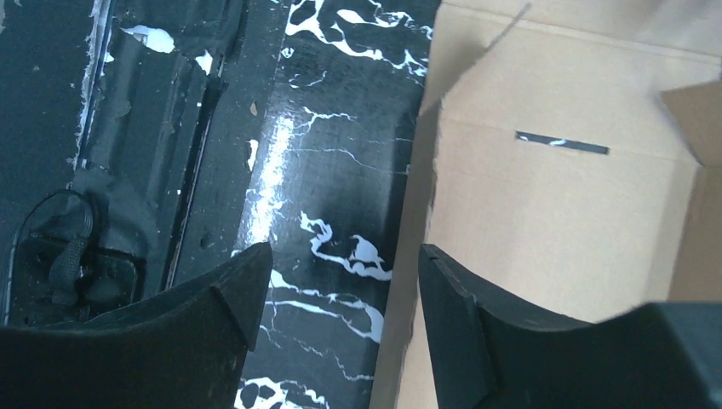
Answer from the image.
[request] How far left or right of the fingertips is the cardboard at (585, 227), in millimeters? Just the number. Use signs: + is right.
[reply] 149
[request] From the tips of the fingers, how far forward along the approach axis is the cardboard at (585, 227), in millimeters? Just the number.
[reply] 54
